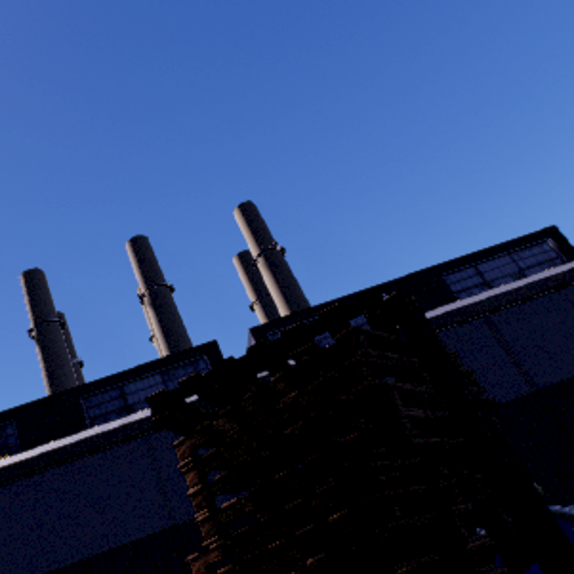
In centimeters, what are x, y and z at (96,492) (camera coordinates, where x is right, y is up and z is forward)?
(-436, -468, 1298)

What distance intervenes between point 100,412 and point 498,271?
13415 mm

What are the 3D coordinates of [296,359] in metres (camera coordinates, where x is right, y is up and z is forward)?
(0.03, -0.55, 4.51)

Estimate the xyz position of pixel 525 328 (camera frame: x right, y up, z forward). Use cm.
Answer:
(570, -114, 1630)

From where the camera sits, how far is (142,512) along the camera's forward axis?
42.3ft

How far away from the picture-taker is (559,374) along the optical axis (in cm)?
1570

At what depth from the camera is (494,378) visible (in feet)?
50.8

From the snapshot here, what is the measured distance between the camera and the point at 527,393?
50.4ft

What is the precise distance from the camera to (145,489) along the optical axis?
13.2 m

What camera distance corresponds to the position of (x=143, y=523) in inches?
503

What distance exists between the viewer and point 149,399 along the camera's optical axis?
459 cm

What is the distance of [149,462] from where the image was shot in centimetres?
1349

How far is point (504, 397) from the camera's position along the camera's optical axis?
50.0 ft
